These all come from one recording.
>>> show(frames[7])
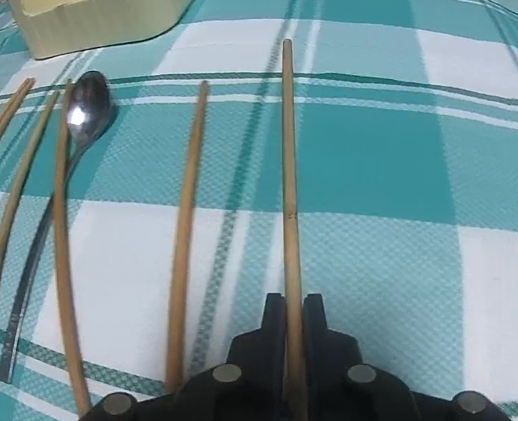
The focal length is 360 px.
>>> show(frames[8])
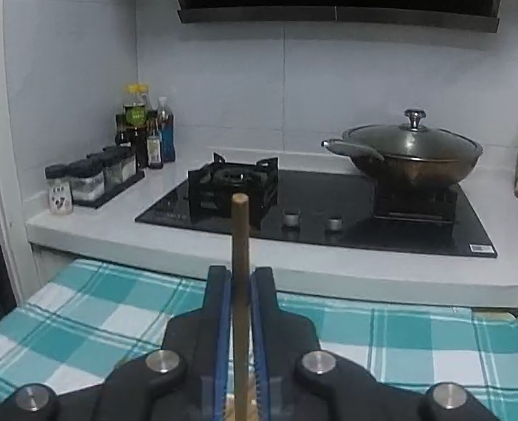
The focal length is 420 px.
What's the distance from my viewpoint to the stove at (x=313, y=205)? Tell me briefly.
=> Around 0.966 m.
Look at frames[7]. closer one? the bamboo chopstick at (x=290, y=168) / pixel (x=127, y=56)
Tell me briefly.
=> The nearer one is the bamboo chopstick at (x=290, y=168).
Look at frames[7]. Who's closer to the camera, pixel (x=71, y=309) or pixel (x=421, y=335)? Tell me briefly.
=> pixel (x=421, y=335)
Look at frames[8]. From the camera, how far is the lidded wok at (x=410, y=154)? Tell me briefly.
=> 0.788 m, roughly.
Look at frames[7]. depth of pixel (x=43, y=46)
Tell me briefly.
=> 0.252 m from the camera.
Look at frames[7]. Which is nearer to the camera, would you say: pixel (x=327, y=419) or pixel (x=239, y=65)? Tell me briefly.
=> Pixel (x=327, y=419) is closer to the camera.
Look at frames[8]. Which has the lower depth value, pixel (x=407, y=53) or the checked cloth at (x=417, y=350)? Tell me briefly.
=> The checked cloth at (x=417, y=350) is the nearer one.
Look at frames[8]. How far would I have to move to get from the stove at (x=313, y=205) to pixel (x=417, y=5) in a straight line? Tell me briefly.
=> Approximately 0.571 m.
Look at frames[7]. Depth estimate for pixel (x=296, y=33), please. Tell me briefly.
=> About 0.228 m from the camera.
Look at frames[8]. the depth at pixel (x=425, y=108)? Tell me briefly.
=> Its depth is about 1.109 m.
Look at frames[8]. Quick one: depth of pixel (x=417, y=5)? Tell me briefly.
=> I'd say 0.922 m.
